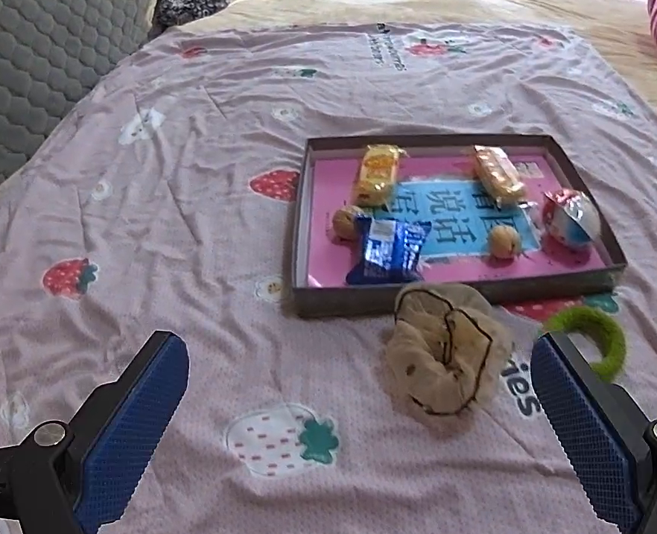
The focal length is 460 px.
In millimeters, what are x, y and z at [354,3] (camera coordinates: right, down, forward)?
(60, -701, 1085)

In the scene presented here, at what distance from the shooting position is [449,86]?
2.120ft

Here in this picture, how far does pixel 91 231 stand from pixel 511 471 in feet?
1.510

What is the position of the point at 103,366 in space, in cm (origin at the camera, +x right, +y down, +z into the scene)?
(-18.6, 8.7, 34.4)

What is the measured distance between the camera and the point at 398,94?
635 mm

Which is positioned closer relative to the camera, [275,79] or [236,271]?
[236,271]

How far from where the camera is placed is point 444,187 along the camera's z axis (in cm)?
49.5

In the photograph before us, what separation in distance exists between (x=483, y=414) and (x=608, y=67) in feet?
2.445

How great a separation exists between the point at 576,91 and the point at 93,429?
0.784 m

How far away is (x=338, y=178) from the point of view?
51.4 centimetres

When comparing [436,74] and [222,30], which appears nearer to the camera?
[436,74]

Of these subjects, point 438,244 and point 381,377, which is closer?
point 381,377

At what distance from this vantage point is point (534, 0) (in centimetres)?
111.8

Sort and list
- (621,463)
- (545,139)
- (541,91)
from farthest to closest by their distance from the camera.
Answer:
(541,91)
(545,139)
(621,463)

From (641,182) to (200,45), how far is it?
83.0 cm

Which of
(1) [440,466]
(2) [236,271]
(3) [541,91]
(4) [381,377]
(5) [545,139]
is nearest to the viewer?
(1) [440,466]

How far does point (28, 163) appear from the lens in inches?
22.34

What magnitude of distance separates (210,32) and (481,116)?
2.141 ft

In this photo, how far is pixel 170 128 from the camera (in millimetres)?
612

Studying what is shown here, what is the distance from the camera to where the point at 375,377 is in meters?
0.341

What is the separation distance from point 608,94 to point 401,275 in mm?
552

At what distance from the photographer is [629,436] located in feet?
0.226

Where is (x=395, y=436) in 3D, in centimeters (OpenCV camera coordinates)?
(4.4, 11.8, 30.2)
